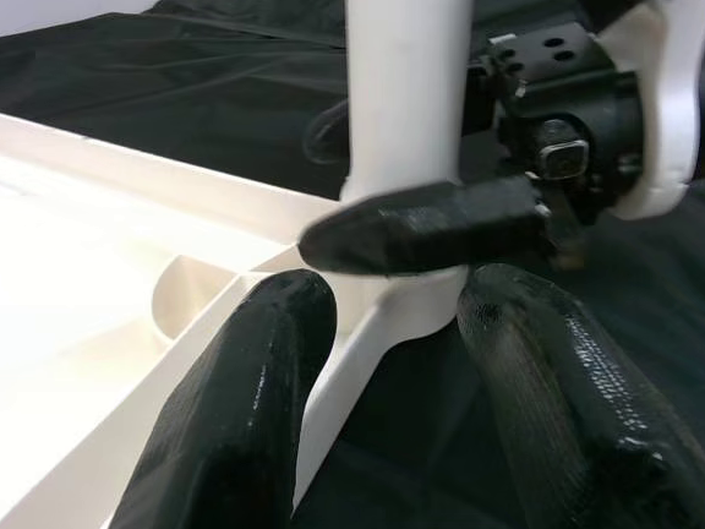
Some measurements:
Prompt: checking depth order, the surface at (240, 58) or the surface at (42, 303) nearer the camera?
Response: surface at (42, 303)

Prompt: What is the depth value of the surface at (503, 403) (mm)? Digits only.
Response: 79

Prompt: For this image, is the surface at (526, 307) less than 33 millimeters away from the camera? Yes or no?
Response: No.

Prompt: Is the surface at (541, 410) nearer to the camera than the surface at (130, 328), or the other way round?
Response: surface at (541, 410)

